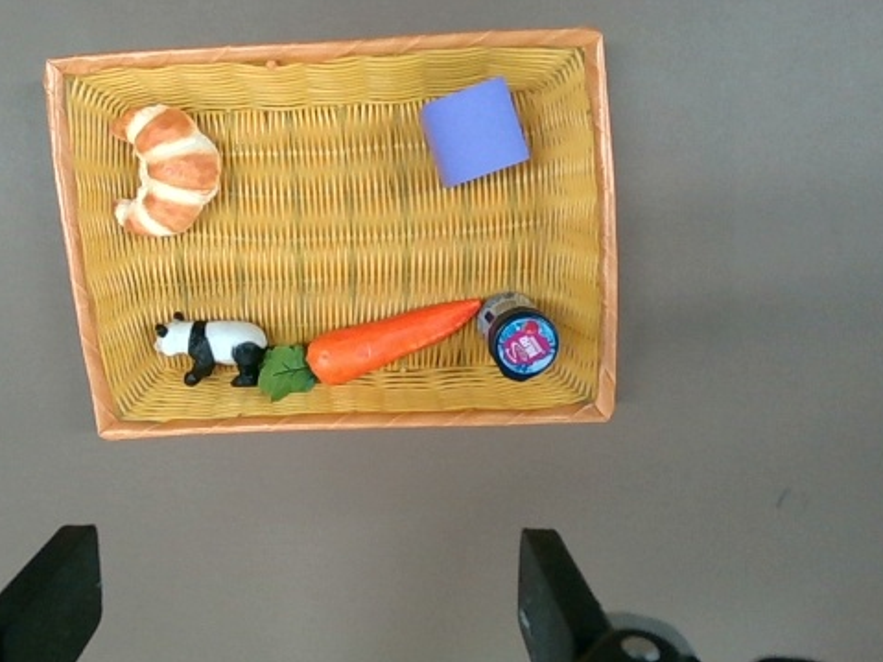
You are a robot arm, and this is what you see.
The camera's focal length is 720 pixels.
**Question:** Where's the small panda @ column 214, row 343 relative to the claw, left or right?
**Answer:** left

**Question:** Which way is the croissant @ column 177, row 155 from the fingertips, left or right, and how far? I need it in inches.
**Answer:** left 4.7 in

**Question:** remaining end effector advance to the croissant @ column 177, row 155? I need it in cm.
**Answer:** around 37.2 cm

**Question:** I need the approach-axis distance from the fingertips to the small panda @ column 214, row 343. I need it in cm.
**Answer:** around 40.1 cm

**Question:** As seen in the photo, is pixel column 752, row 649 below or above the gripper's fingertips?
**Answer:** below

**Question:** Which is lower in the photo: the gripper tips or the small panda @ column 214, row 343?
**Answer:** the gripper tips

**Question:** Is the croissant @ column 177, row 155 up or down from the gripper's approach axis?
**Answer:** up

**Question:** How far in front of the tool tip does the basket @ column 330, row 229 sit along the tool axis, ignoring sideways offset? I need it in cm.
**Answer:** around 42.0 cm

